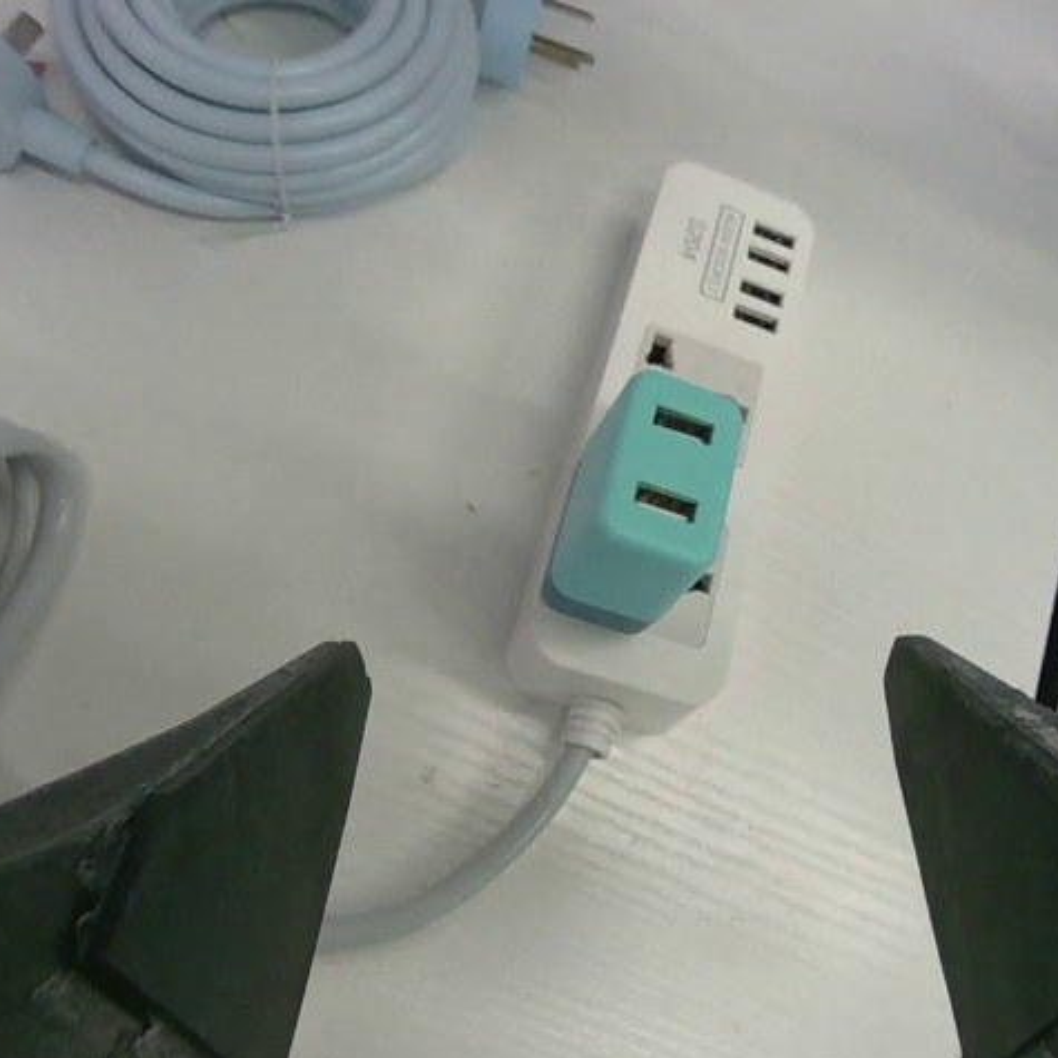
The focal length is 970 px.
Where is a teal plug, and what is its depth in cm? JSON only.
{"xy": [647, 506], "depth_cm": 18.2}
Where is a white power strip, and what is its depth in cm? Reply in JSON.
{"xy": [718, 283], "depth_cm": 26.7}
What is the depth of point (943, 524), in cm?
29.8
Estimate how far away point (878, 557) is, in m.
0.287
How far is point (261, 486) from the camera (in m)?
0.240
